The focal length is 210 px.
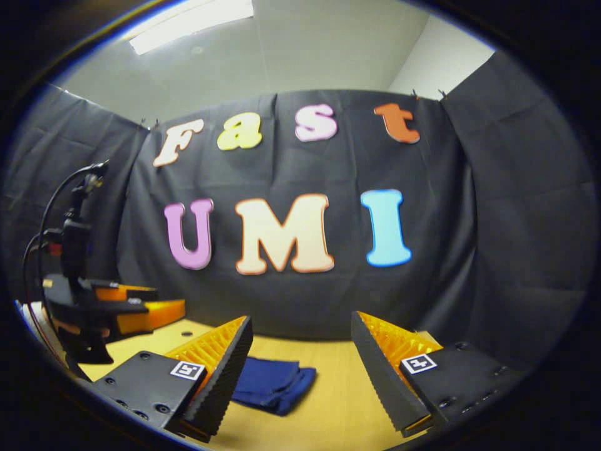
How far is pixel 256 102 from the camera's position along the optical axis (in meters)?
0.879

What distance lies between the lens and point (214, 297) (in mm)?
701

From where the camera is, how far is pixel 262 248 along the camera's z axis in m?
0.696

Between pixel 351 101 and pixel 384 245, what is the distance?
0.807 m

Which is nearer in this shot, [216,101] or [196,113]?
[196,113]

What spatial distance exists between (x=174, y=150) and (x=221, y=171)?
0.405 metres

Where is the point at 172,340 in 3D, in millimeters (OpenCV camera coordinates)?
(-523, 523, 559)

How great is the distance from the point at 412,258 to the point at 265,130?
864mm

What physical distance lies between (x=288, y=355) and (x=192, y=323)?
535 mm

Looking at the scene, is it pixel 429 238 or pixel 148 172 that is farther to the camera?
pixel 148 172

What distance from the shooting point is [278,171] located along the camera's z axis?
30.78 inches

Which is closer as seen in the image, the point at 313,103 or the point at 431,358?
the point at 431,358

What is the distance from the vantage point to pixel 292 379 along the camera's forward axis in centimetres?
37.2

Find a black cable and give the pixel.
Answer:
(49, 205)

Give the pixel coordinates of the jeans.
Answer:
(272,383)

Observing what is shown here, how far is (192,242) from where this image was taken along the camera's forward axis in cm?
73.0

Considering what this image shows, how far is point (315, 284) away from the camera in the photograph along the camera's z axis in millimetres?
649

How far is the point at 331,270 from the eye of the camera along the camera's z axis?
0.651m

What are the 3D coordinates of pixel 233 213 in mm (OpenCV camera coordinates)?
(-258, -54, 745)
